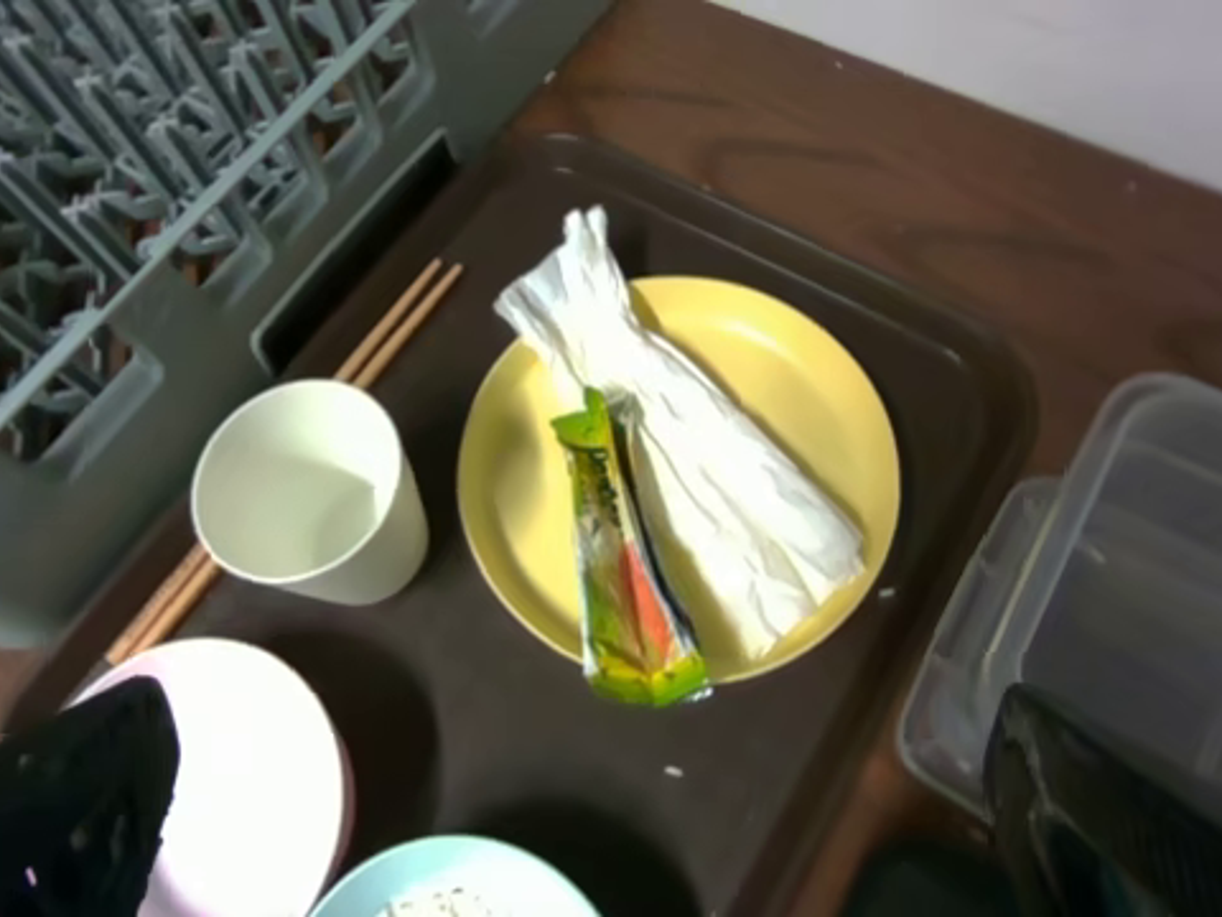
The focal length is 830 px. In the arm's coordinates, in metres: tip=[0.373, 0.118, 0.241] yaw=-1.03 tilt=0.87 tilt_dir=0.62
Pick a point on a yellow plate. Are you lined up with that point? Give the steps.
Yellow plate: at (777, 365)
Spot straight below the gripper: (629, 817)
Offset right in the picture ≈ 0.071 m
Offset up in the picture ≈ 0.191 m
Picture right, in the arm's axes = (cos(yaw), sin(yaw)) = (cos(-1.03), sin(-1.03)) = (0.515, -0.857)
Picture up, in the arm's axes = (-sin(yaw), cos(yaw)) = (0.857, 0.515)
Move = offset right · picture right + offset up · picture up = 0.071 · (0.515, -0.857) + 0.191 · (0.857, 0.515) = (0.200, 0.038) m
Goal = tip + move = (0.373, 0.118) + (0.200, 0.038) = (0.573, 0.156) m
Distance to move = √(0.200² + 0.038²) = 0.204 m
Lined up (within 0.02 m)? 0.204 ≥ 0.02, so no
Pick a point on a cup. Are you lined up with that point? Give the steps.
Cup: at (309, 513)
Spot straight below the gripper: (629, 817)
Offset right in the picture ≈ -0.132 m
Offset up in the picture ≈ 0.116 m
Picture right, in the arm's axes = (cos(yaw), sin(yaw)) = (cos(-1.03), sin(-1.03)) = (0.515, -0.857)
Picture up, in the arm's axes = (-sin(yaw), cos(yaw)) = (0.857, 0.515)
Move = offset right · picture right + offset up · picture up = -0.132 · (0.515, -0.857) + 0.116 · (0.857, 0.515) = (0.031, 0.173) m
Goal = tip + move = (0.373, 0.118) + (0.031, 0.173) = (0.404, 0.291) m
Distance to move = √(0.031² + 0.173²) = 0.176 m
Lined up (within 0.02 m)? 0.176 ≥ 0.02, so no
